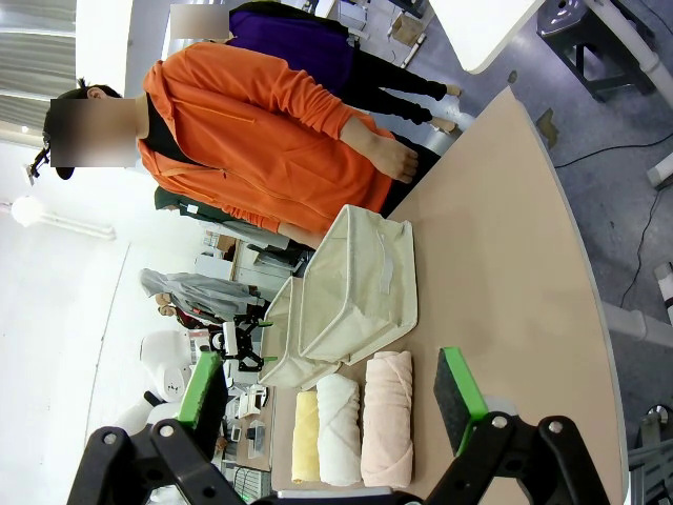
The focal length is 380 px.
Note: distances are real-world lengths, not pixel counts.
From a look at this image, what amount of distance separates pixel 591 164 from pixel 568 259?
119.2 centimetres

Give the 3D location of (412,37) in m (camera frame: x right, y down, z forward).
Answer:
(0.659, -1.990, 2.946)

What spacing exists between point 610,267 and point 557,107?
802 mm

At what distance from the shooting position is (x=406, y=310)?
2.044 ft

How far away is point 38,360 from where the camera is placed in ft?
12.581

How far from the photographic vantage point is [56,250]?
15.631 feet

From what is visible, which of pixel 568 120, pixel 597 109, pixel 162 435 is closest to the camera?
pixel 162 435

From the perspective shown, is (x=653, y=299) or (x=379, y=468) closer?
(x=379, y=468)

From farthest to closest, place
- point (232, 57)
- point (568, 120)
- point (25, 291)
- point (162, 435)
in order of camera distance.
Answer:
1. point (25, 291)
2. point (568, 120)
3. point (232, 57)
4. point (162, 435)

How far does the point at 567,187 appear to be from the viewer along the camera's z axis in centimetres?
133.2

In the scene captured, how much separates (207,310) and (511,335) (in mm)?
2948

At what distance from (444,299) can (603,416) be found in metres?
0.314

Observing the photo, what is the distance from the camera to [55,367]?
12.877 ft

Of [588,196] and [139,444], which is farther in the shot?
[588,196]

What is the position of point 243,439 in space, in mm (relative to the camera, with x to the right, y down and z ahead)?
(-703, 1315, 2544)

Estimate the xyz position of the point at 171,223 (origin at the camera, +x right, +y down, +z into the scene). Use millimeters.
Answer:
(-2626, -590, 5594)

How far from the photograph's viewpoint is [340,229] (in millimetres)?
742

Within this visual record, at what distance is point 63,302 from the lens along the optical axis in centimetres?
445.7

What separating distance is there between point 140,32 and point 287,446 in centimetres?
330.7

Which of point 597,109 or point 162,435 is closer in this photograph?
point 162,435

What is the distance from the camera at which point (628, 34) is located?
0.558 meters

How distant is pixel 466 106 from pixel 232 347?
6.622 ft

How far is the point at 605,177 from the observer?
1159mm
